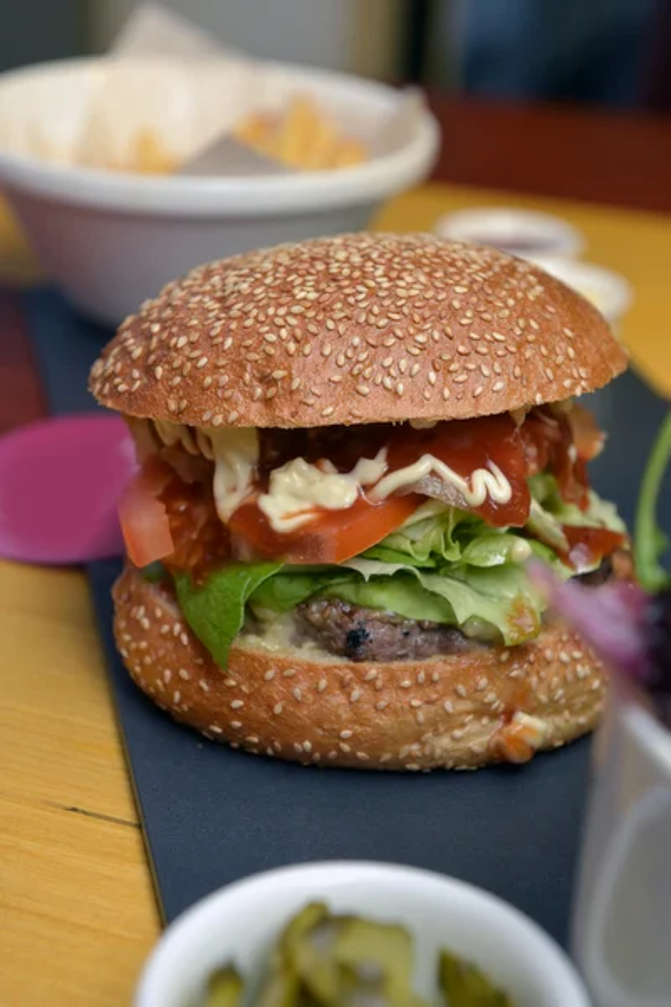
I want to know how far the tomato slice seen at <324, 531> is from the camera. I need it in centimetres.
Its depth is about 44.7 centimetres.

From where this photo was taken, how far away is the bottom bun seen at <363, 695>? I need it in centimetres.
45.3 centimetres from the camera.

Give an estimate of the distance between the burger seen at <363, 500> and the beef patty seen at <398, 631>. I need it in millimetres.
Approximately 29 millimetres.

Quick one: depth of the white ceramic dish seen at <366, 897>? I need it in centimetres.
That's 35.5 centimetres.

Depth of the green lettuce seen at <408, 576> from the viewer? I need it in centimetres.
The depth is 46.0 centimetres.

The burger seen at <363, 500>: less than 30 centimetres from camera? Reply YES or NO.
NO

